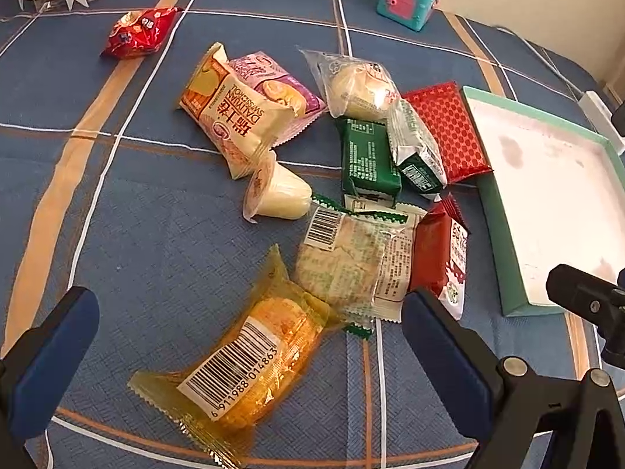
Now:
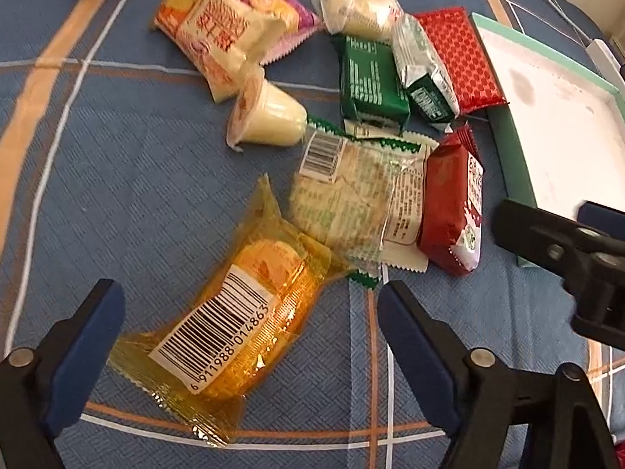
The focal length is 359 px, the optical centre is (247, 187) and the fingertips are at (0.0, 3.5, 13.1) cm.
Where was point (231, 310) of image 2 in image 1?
[246, 351]
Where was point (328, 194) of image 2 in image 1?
[328, 260]
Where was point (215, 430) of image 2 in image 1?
[228, 456]
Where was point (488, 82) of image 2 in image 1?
[475, 152]
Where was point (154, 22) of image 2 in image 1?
[179, 103]
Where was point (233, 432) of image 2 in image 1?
[244, 458]
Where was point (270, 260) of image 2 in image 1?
[279, 313]
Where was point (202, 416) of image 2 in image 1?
[218, 443]
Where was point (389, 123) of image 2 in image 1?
[384, 196]
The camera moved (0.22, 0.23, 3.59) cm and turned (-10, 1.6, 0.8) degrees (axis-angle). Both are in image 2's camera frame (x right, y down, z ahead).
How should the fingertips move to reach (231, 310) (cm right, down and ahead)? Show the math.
Match in image 1: (246, 351)
Lens distortion: too large to triangulate
Depth by eye ≈ 12.5 cm
Right of the camera ≈ -0.6 cm
Down from the camera ≈ 4.5 cm
Offset = (right, down, depth) - fingertips = (-0.6, 4.5, 12.5) - (0.0, 3.5, 13.1) = (-0.6, 1.0, -0.6) cm
Between the fingers? yes
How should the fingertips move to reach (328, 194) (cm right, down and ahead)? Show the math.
Match in image 1: (328, 260)
Lens distortion: too large to triangulate
Depth by eye ≈ 17.0 cm
Right of the camera = (x - centre x) * depth / focal length = (328 - 247) * 17.0 / 359 = 3.8 cm
Down from the camera = (y - centre y) * depth / focal length = (194 - 187) * 17.0 / 359 = 0.3 cm
Offset = (right, down, depth) - fingertips = (3.8, 0.3, 17.0) - (0.0, 3.5, 13.1) = (3.8, -3.2, 3.9) cm
Between the fingers? no
